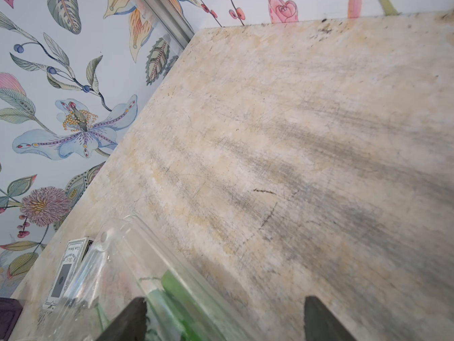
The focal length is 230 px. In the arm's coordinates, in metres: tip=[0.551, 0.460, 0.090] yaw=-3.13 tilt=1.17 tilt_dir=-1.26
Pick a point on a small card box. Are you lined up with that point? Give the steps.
Small card box: at (65, 270)
Spot straight below the gripper: (289, 328)
Gap right in the picture: about -0.316 m
Gap up in the picture: about 0.076 m
Picture right, in the arm's axes = (cos(yaw), sin(yaw)) = (cos(-3.13), sin(-3.13)) = (-1.000, -0.012)
Picture up, in the arm's axes = (-sin(yaw), cos(yaw)) = (0.012, -1.000)
Move = gap right * picture right + gap up * picture up = -0.316 * (-1.000, -0.012) + 0.076 * (0.012, -1.000) = (0.317, -0.072) m
Goal = tip + move = (0.551, 0.460) + (0.317, -0.072) = (0.868, 0.388) m
Distance to move = sqrt(0.317^2 + (-0.072)^2) = 0.325 m
Lined up (within 0.02 m)? 0.325 >= 0.02, so no
